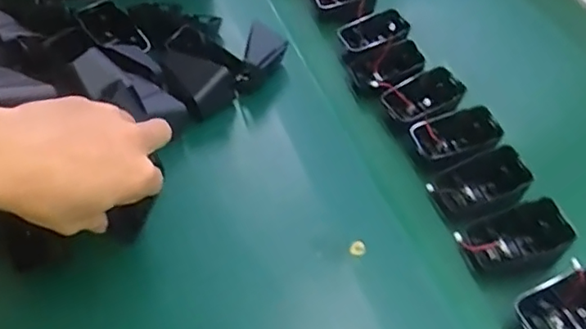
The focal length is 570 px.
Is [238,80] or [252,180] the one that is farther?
[238,80]

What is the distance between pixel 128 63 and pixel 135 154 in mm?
191

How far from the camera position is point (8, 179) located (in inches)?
10.77

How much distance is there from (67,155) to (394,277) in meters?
0.23

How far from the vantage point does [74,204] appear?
313mm

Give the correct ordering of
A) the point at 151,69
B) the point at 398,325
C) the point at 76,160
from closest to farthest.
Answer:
the point at 76,160 < the point at 398,325 < the point at 151,69

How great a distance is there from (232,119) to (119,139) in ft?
0.64

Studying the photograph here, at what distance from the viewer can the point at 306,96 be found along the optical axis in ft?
1.78

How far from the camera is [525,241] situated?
0.42 metres

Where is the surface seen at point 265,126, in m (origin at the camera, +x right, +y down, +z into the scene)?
(-0.025, -0.035, 0.523)

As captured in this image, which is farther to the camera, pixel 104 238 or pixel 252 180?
pixel 252 180

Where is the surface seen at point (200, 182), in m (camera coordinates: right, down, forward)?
(-0.073, 0.014, 0.453)

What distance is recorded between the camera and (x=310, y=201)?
0.45 meters

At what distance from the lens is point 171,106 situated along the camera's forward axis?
481 millimetres

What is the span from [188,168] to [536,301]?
0.28 m

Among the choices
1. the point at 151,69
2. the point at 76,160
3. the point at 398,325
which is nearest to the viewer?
the point at 76,160

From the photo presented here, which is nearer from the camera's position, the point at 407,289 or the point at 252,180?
the point at 407,289

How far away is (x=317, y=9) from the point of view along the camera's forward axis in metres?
0.65

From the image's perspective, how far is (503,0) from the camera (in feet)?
3.18

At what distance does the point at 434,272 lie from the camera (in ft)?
1.35

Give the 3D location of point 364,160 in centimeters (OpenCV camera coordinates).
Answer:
(6.1, -0.3, 48.3)

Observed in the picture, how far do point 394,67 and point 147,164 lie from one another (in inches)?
11.93

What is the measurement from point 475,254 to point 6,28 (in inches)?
17.89
